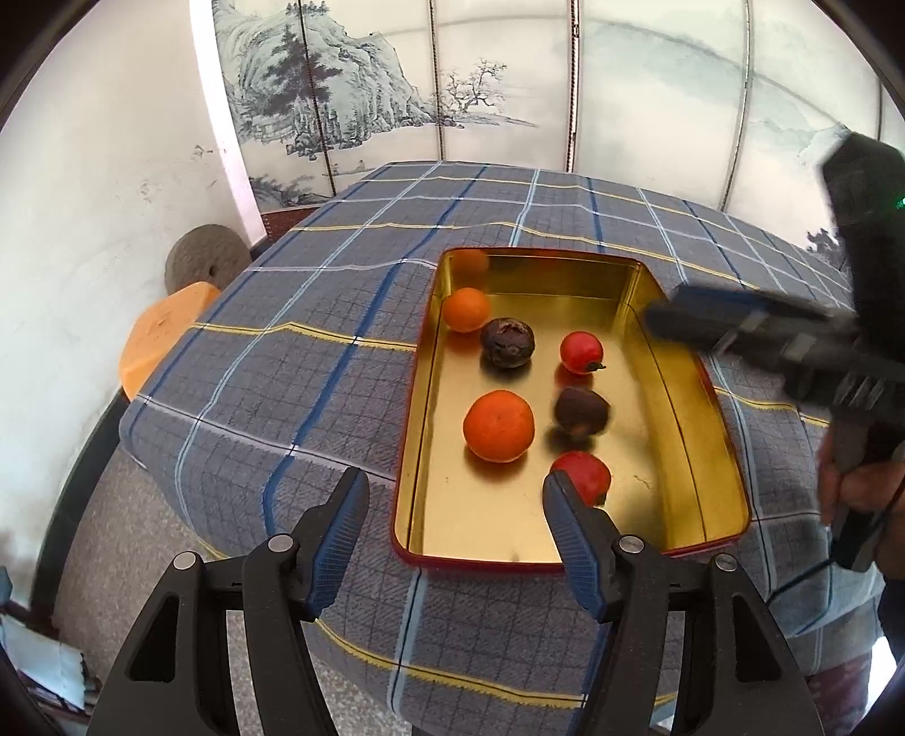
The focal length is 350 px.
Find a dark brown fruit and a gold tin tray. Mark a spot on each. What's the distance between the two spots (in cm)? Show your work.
Dark brown fruit: pixel (507, 341), depth ≈ 23.4 cm
Gold tin tray: pixel (677, 491), depth ≈ 17.6 cm
Difference across the image ≈ 14.0 cm
Depth difference = 23.4 − 17.6 = 5.8 cm
Distance = √(difference across the image² + depth difference²) = √(14.0² + 5.8²) = 15.2 cm
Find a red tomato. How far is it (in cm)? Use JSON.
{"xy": [592, 479], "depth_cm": 16.2}
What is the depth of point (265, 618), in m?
0.048
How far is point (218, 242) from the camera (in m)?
1.220
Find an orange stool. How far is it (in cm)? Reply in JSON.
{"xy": [164, 320], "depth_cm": 62.5}
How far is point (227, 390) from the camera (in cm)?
24.6
